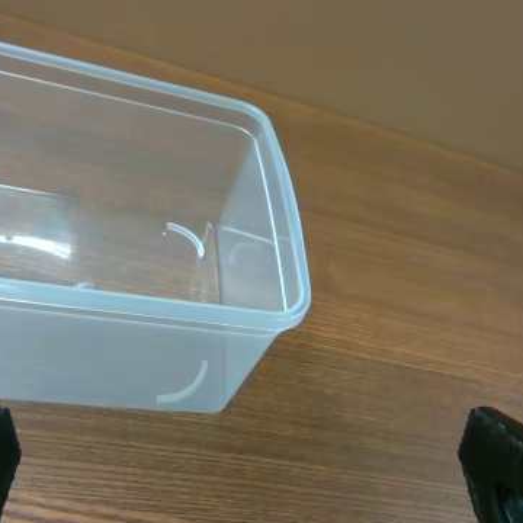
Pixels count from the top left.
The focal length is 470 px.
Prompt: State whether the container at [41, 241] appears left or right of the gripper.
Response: left

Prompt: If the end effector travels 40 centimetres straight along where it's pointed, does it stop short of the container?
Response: no

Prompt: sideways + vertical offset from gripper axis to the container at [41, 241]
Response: 13.3 centimetres left / 5.1 centimetres down

